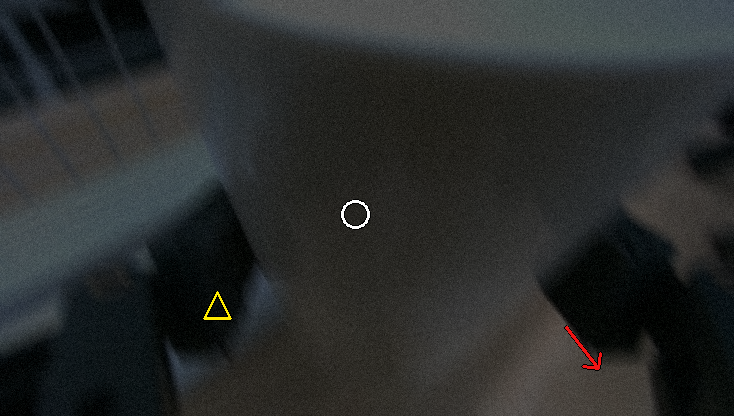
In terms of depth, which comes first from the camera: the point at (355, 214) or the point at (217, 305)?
The point at (355, 214).

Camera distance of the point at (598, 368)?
0.190 m.

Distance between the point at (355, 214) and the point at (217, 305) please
0.044 m.

